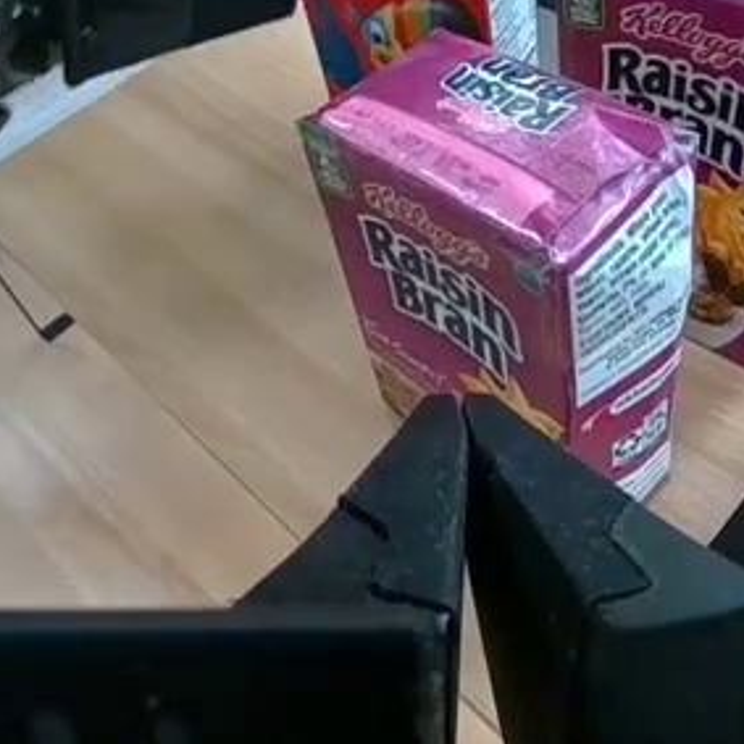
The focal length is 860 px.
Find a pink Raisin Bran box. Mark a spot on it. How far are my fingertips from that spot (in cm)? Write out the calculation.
Where the fingertips would meet: at (470, 427), depth ≈ 10.9 cm
Pink Raisin Bran box: at (503, 180), depth ≈ 15.3 cm
Forward = object depth − fingertip depth = 15.3 − 10.9 = 4.4 cm
Right of the fingertips ≈ 1.0 cm
Down from the fingertips ≈ -3.7 cm
Straight-line distance = √(forward² + right² + down²) = √(4.4² + 1.0² + (-3.7)²) = 5.8 cm
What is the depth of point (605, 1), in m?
0.208
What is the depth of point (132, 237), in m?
0.350
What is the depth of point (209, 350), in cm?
30.3
